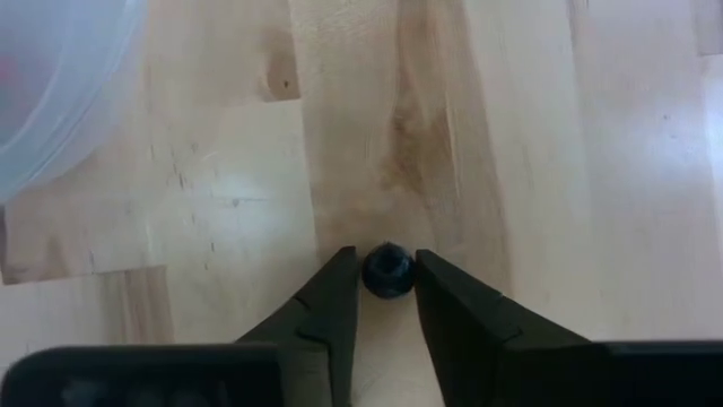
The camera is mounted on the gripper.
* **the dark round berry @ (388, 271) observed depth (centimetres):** 10.4
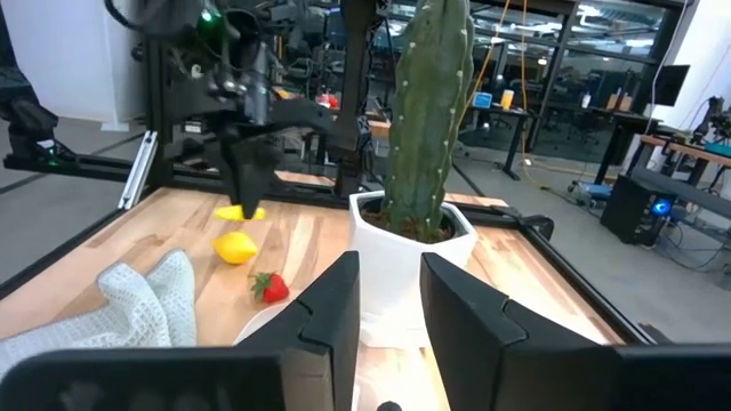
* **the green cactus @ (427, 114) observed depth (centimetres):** 34.8
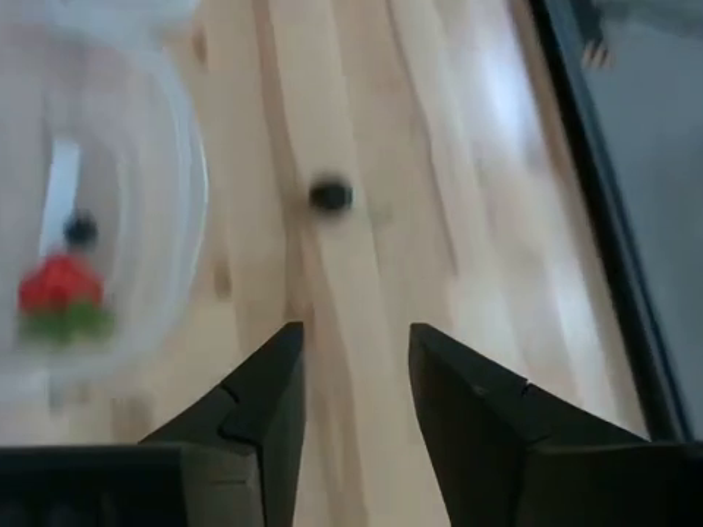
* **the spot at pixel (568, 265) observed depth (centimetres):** 36.3
